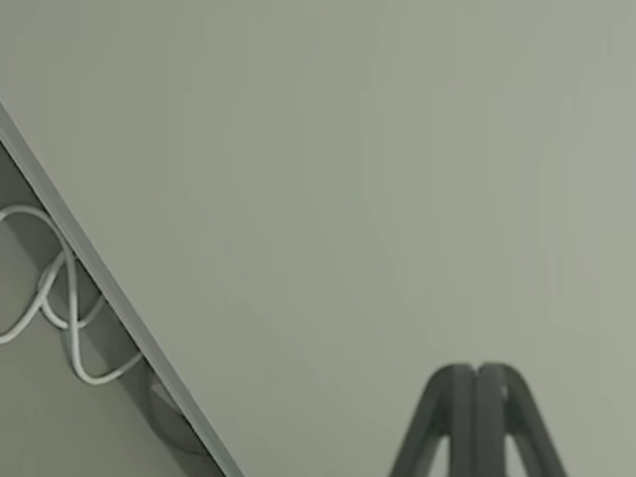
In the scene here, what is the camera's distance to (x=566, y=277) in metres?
0.682

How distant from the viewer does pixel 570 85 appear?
0.606 metres

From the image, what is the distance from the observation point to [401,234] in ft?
2.298

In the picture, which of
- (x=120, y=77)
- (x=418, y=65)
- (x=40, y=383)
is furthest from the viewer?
(x=40, y=383)

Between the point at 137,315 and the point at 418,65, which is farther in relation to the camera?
the point at 137,315

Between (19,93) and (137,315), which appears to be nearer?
(19,93)

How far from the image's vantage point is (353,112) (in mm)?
660

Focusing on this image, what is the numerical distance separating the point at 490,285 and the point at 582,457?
232 millimetres

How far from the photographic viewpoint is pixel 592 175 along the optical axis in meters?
0.633

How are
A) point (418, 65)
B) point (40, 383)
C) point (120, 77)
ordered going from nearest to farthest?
point (418, 65), point (120, 77), point (40, 383)

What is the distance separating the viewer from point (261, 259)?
74.7cm

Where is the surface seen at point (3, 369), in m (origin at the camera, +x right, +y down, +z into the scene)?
(-0.272, 0.118, 0.752)

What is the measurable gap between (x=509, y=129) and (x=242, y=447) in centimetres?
46.1

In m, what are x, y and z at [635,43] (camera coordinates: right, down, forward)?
(0.242, -0.153, 0.580)

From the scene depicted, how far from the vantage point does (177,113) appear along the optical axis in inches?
27.48

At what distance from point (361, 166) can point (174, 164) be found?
0.532ft

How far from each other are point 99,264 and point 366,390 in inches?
10.94

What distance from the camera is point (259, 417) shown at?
0.838m

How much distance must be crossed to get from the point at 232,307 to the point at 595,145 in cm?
37.3

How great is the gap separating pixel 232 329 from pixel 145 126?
0.207m

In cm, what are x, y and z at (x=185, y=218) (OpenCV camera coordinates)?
(-11.4, -1.6, 74.4)

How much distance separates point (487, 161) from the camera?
651mm

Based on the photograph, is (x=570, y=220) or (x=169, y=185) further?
(x=169, y=185)
